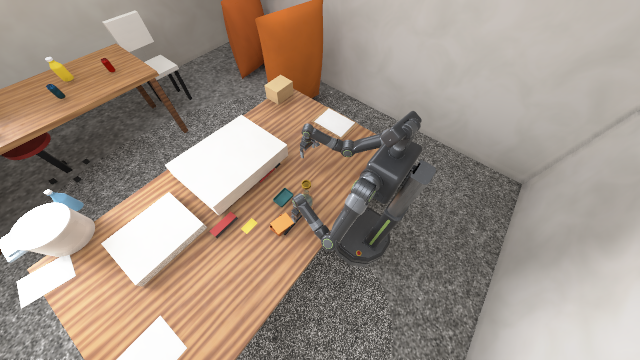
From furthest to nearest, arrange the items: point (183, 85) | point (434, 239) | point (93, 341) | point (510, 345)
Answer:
point (183, 85) → point (434, 239) → point (510, 345) → point (93, 341)

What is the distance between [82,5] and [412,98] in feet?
12.82

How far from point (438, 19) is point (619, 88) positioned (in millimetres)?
1489

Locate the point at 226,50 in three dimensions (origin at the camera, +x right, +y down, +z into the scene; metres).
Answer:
(-1.631, -2.259, 3.945)

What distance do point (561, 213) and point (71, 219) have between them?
135.80 inches

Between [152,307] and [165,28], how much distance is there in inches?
145.62

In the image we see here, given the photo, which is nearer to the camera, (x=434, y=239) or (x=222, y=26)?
(x=434, y=239)

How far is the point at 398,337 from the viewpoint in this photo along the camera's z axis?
6.099 feet

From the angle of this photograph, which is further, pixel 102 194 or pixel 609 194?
pixel 102 194

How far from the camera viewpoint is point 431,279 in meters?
2.10

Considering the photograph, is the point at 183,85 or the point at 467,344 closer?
the point at 467,344

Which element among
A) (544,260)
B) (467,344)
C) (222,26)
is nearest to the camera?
(544,260)

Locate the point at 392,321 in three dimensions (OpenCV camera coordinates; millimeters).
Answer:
(614, 1199, 1917)

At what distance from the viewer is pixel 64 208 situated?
4.425 feet

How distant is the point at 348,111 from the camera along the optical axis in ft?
10.68

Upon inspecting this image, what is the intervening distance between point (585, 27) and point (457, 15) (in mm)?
878

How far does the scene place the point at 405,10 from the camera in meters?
2.25

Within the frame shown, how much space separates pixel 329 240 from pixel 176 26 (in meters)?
3.97

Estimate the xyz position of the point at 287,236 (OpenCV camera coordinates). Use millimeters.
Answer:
(-218, 378, 1514)

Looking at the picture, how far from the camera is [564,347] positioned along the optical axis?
3.945ft

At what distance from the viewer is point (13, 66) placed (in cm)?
235.1

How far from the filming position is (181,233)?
143.0 cm

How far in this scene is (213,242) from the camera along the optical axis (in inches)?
58.03
